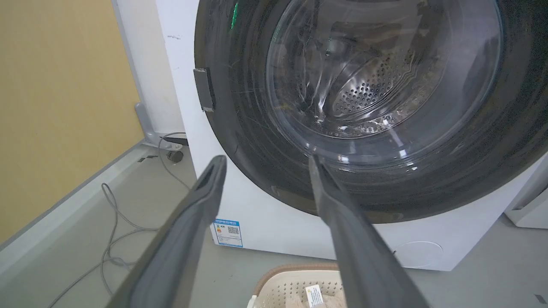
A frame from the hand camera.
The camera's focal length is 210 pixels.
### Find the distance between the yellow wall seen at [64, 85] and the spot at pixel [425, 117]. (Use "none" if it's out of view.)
Approximately 96.7 centimetres

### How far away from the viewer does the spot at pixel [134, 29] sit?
Approximately 80.5 centimetres

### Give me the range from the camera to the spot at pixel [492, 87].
Approximately 27.2 centimetres

